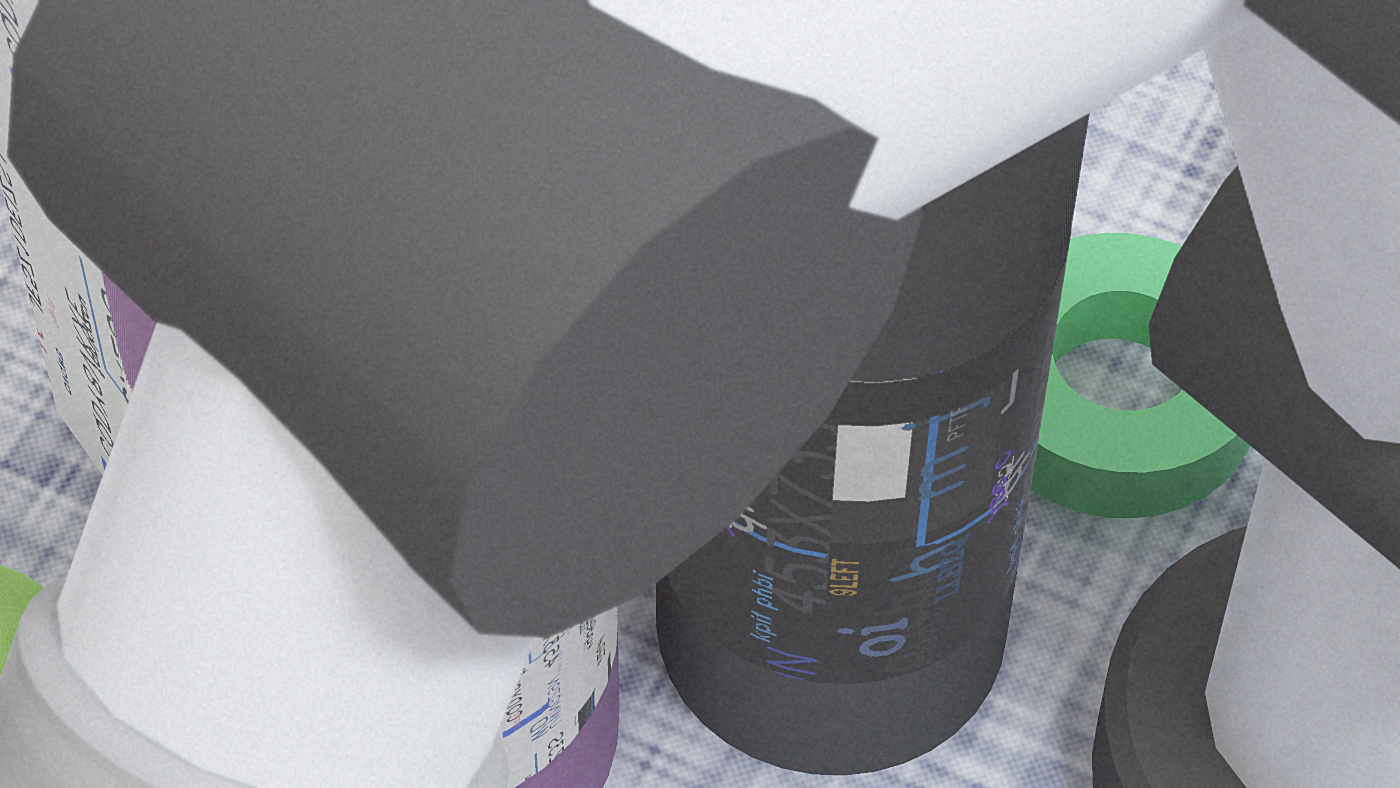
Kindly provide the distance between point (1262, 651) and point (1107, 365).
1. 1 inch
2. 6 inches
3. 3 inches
2
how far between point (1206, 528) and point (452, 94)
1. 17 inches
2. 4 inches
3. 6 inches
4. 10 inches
1
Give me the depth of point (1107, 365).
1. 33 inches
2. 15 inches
1
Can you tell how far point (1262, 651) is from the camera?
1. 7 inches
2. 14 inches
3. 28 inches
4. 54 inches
3
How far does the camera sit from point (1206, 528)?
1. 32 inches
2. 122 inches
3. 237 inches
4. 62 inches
1
